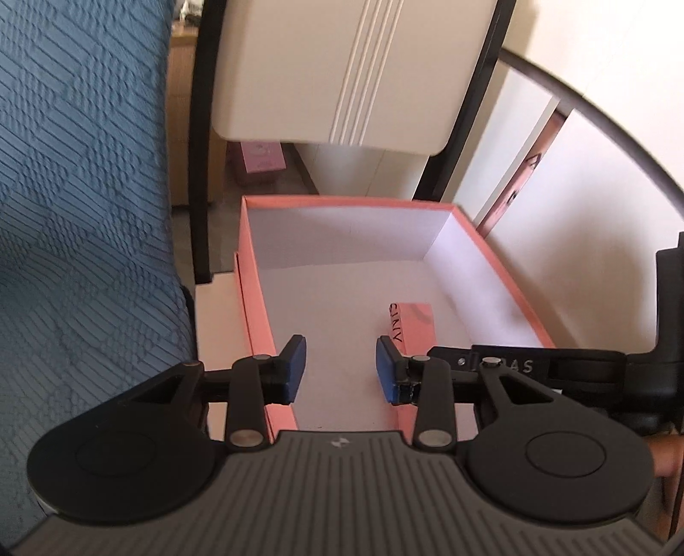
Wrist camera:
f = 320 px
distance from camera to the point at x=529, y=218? 416 millimeters
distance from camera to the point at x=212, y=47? 227 millimeters
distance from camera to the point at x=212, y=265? 422 millimeters
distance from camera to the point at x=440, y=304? 480 millimeters
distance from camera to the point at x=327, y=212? 384 millimeters
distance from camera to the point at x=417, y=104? 346 millimeters
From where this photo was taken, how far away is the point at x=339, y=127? 340 millimeters
